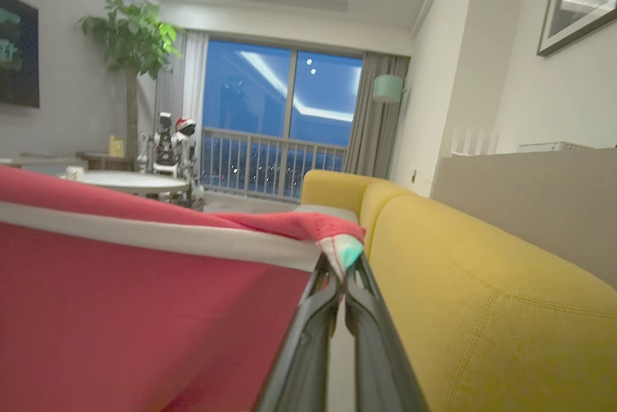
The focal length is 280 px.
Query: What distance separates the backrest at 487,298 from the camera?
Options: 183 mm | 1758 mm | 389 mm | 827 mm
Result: 389 mm
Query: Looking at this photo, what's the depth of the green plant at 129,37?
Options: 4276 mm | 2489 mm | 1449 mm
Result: 2489 mm
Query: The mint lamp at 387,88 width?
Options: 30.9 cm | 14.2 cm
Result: 30.9 cm
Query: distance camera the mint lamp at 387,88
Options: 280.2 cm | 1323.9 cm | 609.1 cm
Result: 280.2 cm
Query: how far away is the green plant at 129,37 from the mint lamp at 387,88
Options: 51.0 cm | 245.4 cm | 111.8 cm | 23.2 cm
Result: 245.4 cm
